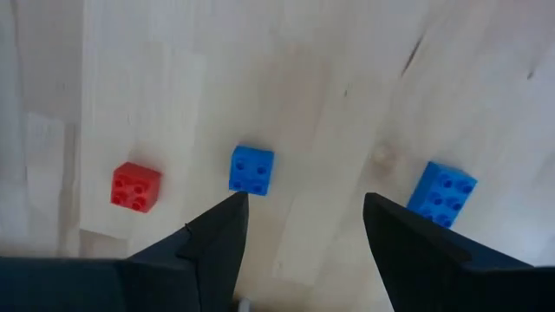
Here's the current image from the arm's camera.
(1) In the camera's view, which way would the blue block at 444,190 need to slide to line up with the red block at 135,180: left or right?
A. right B. left
Solution: B.
(2) With col = 1 - int(2 * x / width), which index would the blue block at 444,190 get, column 1 or column 0?
A. column 1 B. column 0
Solution: B.
